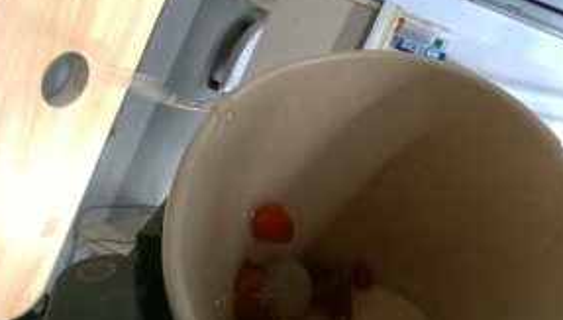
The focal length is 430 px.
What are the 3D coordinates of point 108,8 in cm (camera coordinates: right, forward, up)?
(-14.7, 38.3, 13.0)

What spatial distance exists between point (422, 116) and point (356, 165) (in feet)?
0.084

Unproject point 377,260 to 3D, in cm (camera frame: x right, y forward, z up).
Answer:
(3.3, 14.3, -3.4)

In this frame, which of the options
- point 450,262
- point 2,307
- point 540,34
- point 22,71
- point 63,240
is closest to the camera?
point 450,262

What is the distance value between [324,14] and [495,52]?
58.8 cm

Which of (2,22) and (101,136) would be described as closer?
(2,22)

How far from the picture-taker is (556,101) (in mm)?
1499

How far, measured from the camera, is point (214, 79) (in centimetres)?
207.4

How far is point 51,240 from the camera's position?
17.94 inches

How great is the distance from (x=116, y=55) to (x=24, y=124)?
0.105 metres

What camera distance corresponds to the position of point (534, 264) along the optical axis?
0.080 m

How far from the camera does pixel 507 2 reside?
1281mm

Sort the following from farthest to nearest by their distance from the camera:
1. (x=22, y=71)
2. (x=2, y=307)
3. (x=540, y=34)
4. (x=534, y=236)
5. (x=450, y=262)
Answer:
(x=540, y=34)
(x=2, y=307)
(x=22, y=71)
(x=450, y=262)
(x=534, y=236)

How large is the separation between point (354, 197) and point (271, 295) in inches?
1.62

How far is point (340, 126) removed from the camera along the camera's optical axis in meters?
0.108

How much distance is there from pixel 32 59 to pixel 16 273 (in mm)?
214

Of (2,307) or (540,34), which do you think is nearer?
(2,307)

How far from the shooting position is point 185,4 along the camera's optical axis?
1.593 meters

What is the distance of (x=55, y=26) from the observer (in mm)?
342

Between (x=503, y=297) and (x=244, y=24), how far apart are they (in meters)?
2.128

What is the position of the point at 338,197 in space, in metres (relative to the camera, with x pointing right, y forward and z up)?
(0.018, 0.128, -0.011)

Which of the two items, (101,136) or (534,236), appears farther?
(101,136)

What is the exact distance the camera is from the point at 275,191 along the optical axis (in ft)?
0.364
